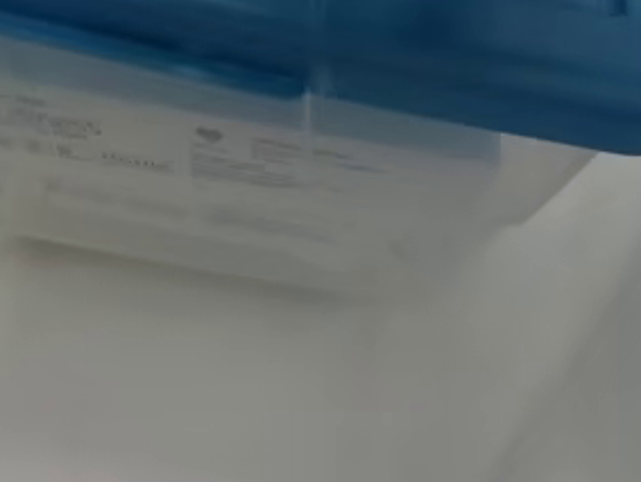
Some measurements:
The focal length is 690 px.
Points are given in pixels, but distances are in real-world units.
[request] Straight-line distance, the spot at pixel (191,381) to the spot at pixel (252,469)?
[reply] 5.2 centimetres
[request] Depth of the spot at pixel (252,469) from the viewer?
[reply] 32.0 centimetres
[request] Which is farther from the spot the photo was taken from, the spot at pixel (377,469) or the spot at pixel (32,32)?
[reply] The spot at pixel (377,469)
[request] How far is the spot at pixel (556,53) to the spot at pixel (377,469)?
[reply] 22.6 centimetres
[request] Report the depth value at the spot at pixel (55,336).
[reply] 34.1 centimetres
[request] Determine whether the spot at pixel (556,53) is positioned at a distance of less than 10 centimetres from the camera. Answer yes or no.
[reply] No
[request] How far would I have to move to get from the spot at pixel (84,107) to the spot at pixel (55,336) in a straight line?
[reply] 15.5 centimetres
